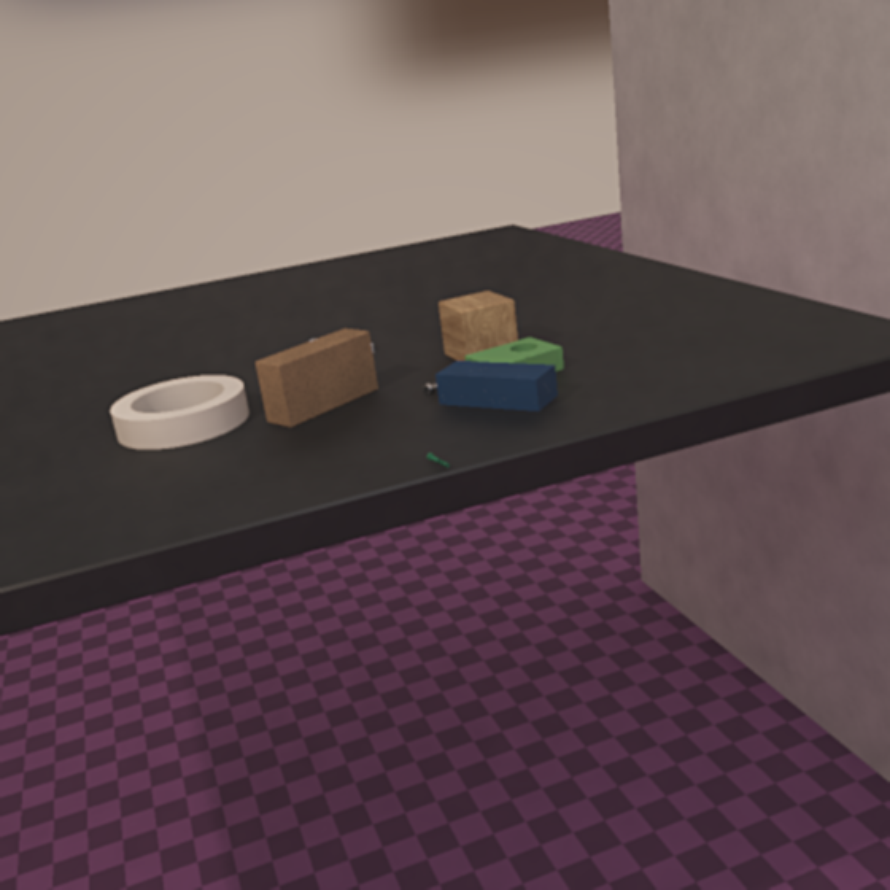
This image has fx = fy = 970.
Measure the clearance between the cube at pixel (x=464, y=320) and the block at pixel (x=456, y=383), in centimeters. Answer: 5.9 centimetres
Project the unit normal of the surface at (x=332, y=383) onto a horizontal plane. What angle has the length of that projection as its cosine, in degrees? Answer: 0 deg
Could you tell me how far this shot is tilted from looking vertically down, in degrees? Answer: 69 deg
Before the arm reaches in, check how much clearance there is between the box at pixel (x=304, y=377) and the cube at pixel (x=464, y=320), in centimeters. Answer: 8.4 centimetres
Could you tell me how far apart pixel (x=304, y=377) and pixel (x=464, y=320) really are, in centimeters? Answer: 15.7 centimetres
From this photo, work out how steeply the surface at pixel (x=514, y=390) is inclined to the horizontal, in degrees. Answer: 90 deg
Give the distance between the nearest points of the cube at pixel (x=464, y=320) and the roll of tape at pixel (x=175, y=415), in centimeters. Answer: 18.9 centimetres
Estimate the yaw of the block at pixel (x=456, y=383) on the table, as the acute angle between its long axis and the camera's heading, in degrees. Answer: 58 deg
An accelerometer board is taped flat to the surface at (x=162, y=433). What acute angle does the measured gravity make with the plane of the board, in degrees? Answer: 0 deg
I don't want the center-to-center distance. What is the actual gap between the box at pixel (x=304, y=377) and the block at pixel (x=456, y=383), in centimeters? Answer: 7.4 centimetres
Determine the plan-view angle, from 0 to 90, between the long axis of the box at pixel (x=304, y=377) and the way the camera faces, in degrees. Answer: 45 deg
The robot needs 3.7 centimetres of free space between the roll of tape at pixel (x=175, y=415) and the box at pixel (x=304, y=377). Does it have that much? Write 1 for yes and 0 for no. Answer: 0
